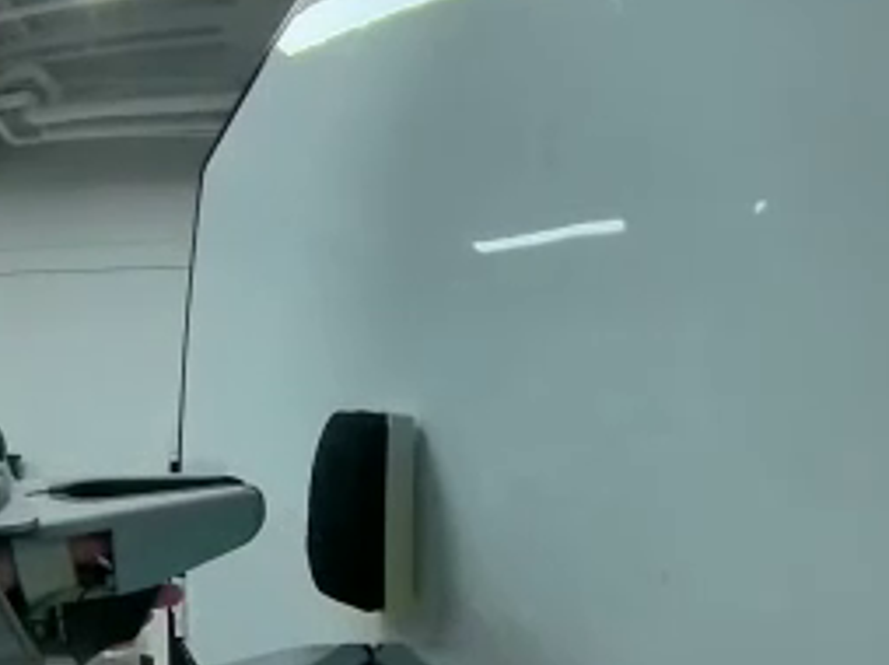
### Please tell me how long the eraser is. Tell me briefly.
The overall length of the eraser works out to 4.5 inches.

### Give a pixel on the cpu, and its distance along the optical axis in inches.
No cpu in view, so I can't say.

